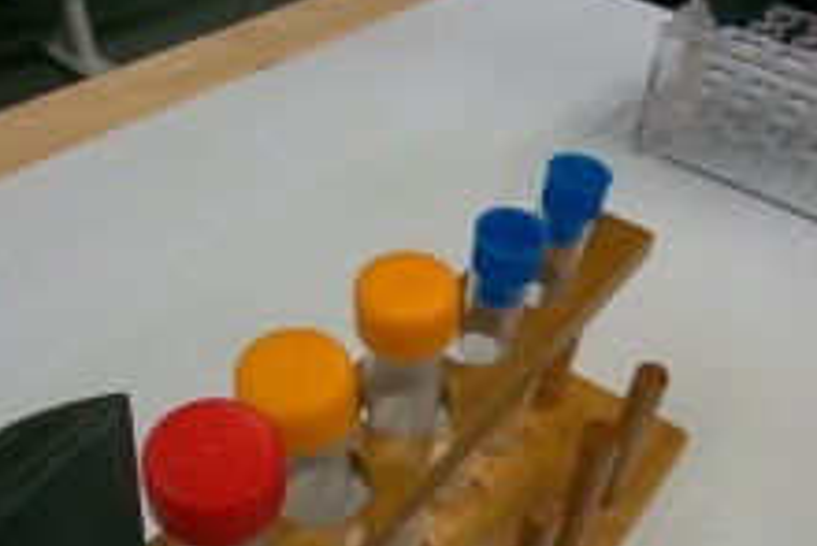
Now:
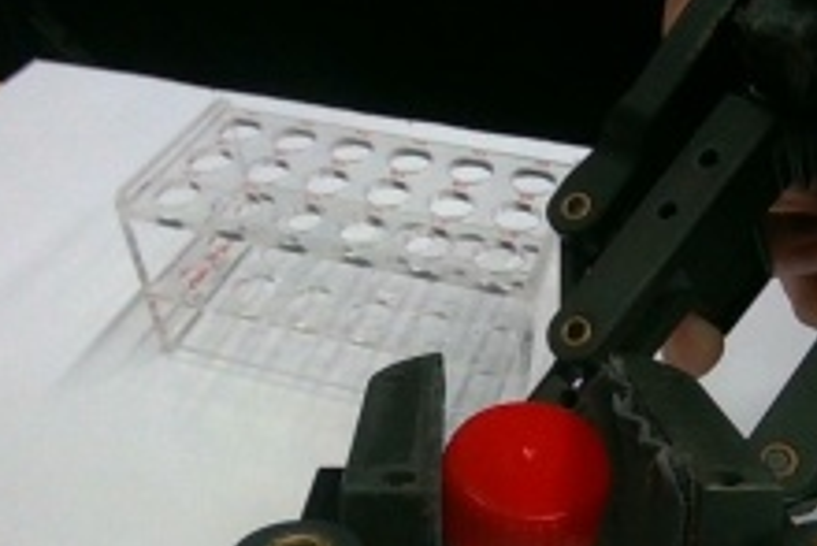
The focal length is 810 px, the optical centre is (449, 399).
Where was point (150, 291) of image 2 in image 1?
[649, 97]
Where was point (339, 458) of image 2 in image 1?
[761, 240]
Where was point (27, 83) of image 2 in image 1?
out of view
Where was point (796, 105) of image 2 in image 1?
out of view
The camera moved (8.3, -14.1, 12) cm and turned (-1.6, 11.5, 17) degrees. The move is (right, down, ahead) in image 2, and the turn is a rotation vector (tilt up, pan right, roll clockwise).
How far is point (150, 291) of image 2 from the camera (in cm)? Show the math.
In image 1: (649, 97)
Lens distortion: small
With the camera's turn undone = (649, 97) rotated by (1.6, -11.5, -17) degrees = (387, 55)
Shift in x = 387 - 150 = 237 px
Pixels from centre = 387 - 449 = -62 px
Depth = (focal length · move right - pixels from centre · move ahead) / shift = (810 · 8.3 - (-62) · 12) / 237 = (6723 - (-744)) / 237 = 7467 / 237 = 31.5 cm
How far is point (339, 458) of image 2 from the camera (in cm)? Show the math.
In image 1: (761, 240)
Lens distortion: small
With the camera's turn undone = (761, 240) rotated by (1.6, -11.5, -17) degrees = (530, 167)
Shift in y = 167 - 458 = -291 px
Pixels from centre = 167 - 399 = -232 px
Depth = (focal length · move down - pixels from centre · move ahead) / shift = (810 · (-14.1) - (-232) · 12) / (-291) = (-11421 - (-2784)) / (-291) = -8637 / (-291) = 29.7 cm
